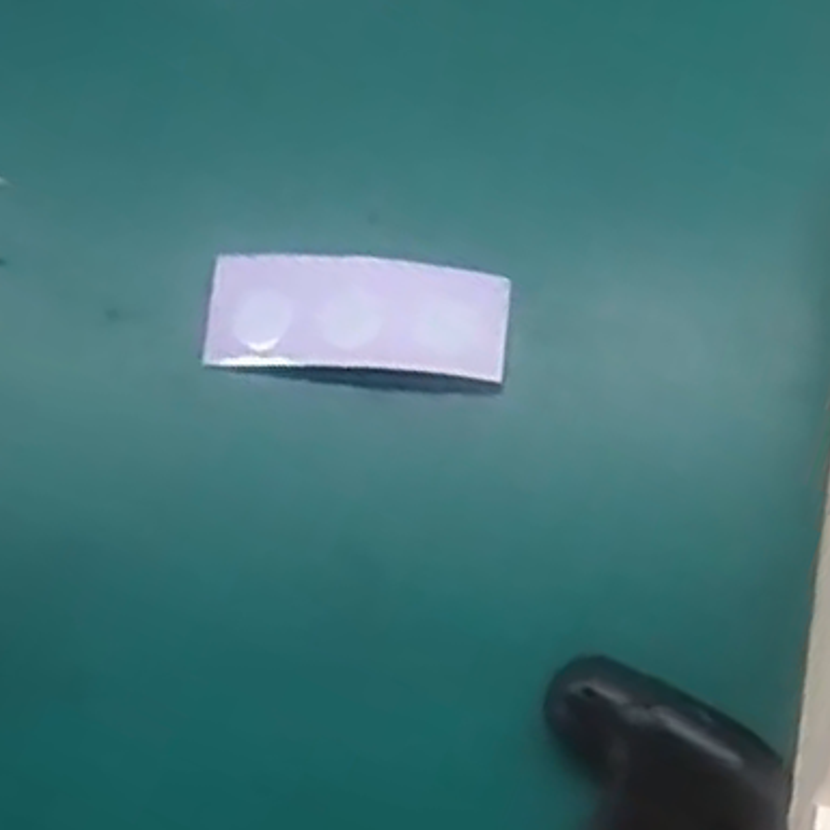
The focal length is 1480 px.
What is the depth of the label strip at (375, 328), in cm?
22.5
